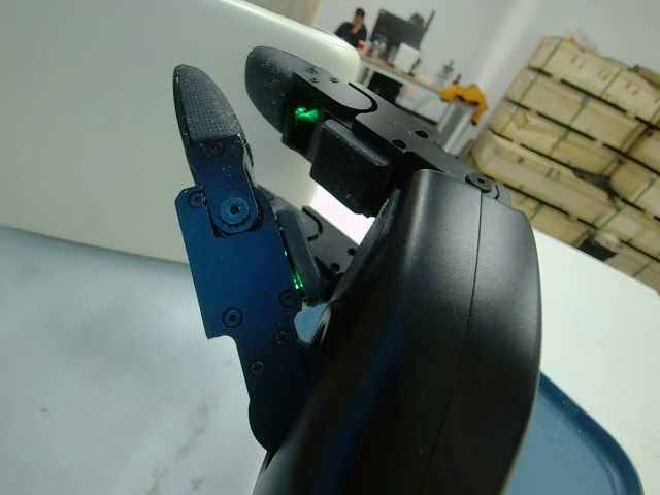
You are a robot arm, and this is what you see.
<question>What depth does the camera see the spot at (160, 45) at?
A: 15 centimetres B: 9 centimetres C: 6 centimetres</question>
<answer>A</answer>
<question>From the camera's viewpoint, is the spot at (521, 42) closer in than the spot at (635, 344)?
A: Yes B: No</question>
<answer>B</answer>
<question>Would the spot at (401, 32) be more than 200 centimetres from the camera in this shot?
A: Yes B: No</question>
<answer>A</answer>
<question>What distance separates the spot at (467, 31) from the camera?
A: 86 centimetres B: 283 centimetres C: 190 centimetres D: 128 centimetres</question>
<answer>B</answer>
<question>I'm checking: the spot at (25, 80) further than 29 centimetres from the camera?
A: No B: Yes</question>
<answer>A</answer>
